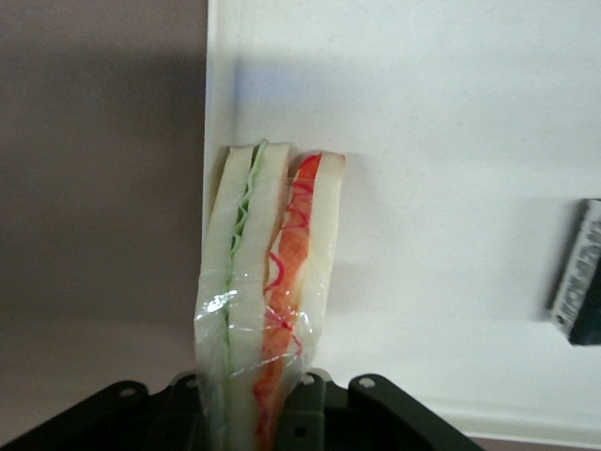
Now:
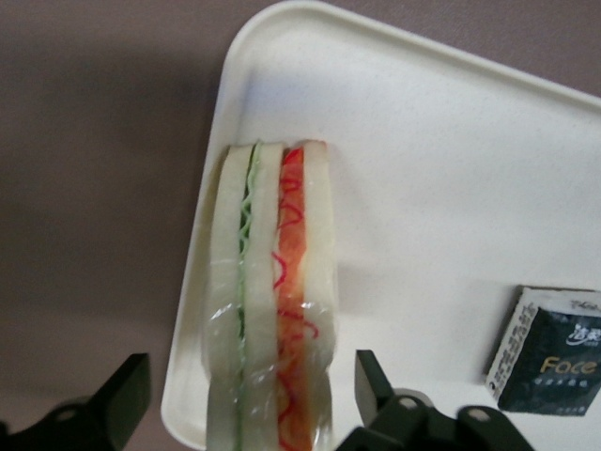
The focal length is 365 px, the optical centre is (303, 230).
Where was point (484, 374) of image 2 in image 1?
[547, 308]
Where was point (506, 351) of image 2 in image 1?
[574, 278]
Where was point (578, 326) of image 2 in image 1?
out of view
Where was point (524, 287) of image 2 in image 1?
[590, 201]
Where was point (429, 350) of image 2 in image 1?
[482, 287]
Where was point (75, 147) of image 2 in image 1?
[66, 100]
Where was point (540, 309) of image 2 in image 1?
out of view
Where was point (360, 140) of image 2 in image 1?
[377, 45]
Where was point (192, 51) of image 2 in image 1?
out of view
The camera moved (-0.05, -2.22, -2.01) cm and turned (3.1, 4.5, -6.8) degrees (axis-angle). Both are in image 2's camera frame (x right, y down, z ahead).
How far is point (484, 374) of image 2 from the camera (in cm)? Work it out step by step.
Match in image 1: (547, 308)
Lens distortion: small
Corrected for the turn = (547, 308) rotated by (-3.1, -4.5, 6.8) degrees = (499, 351)
Parallax in y = 351 - 374 = -23 px
Pixels from centre = 351 - 230 = 121 px
Depth = (focal length · move down - pixels from centre · move ahead) / parallax = (365 · (-2.22) - 121 · (-2.01)) / (-23) = (-810.3 - (-243.21)) / (-23) = -567.09 / (-23) = 24.7 cm
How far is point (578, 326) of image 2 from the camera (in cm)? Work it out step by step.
Match in image 1: out of view, so can't triangulate
Estimated depth ≈ 19.4 cm
